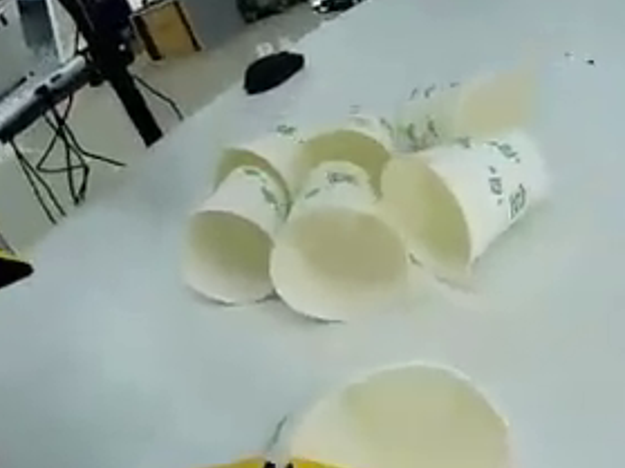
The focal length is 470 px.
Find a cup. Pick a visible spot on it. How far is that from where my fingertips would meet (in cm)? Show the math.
Where the fingertips would meet: at (313, 421), depth ~ 12.8 cm
Cup: at (339, 256), depth ~ 25.0 cm
Ahead = object depth - fingertip depth = 25.0 - 12.8 = 12.2 cm
Right of the fingertips ~ 2.3 cm
Down from the fingertips ~ -4.1 cm
Total distance = sqrt(ahead**2 + right**2 + down**2) = sqrt(12.2**2 + 2.3**2 + (-4.1)**2) = 13.1 cm
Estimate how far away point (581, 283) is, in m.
0.215
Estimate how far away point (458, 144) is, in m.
0.248
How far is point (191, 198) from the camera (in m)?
0.461
